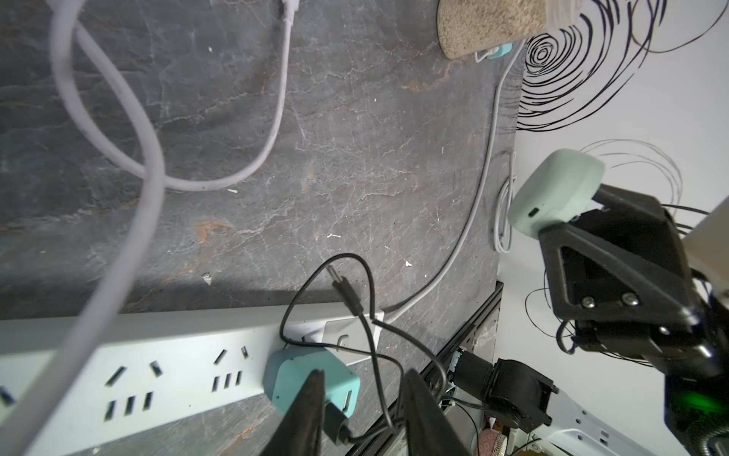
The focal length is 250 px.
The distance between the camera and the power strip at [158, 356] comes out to 117 millimetres.
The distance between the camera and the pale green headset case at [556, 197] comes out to 152 millimetres.
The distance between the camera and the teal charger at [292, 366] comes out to 152 millimetres.
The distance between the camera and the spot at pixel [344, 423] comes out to 131 millimetres.
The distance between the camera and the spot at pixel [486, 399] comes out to 413 millimetres.
